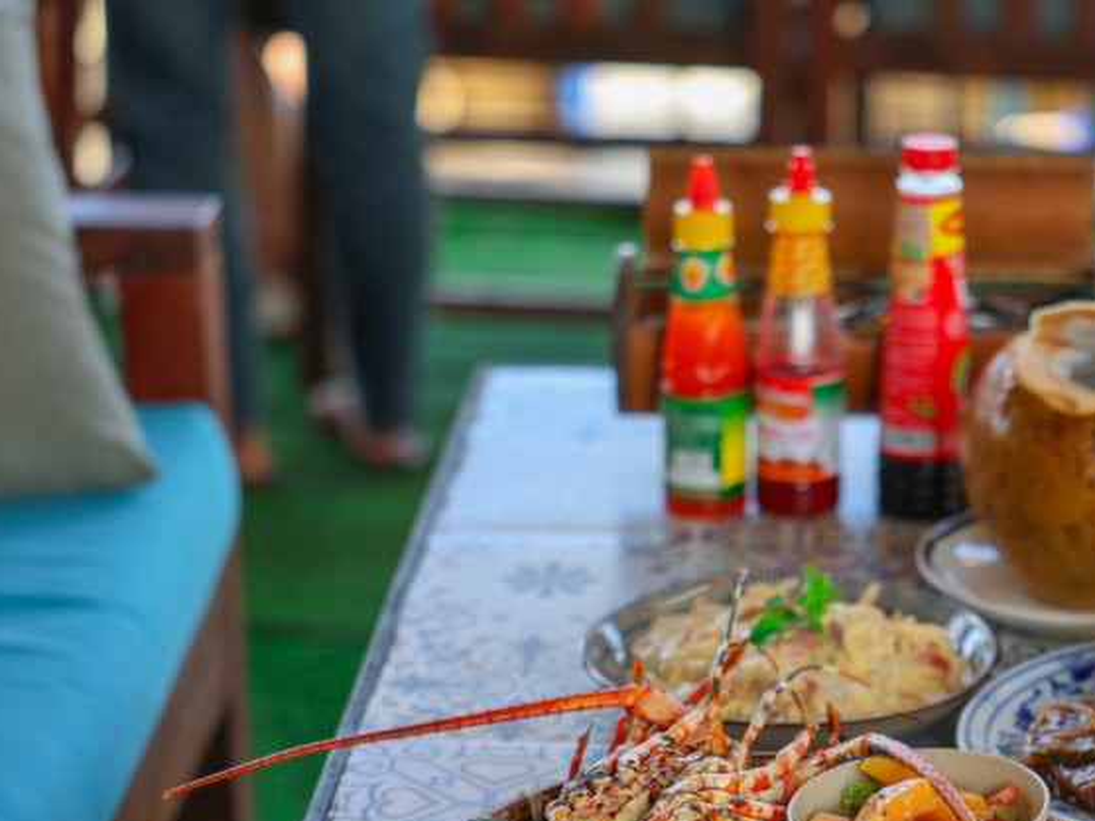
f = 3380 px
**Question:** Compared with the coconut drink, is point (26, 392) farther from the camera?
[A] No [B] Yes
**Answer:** B

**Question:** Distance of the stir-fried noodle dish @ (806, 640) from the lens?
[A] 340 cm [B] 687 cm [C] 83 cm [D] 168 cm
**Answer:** D

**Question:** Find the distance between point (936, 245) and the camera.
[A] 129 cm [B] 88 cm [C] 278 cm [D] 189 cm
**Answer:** D

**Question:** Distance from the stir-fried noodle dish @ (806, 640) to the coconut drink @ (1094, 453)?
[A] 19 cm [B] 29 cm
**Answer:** A

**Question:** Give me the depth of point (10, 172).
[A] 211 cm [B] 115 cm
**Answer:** A

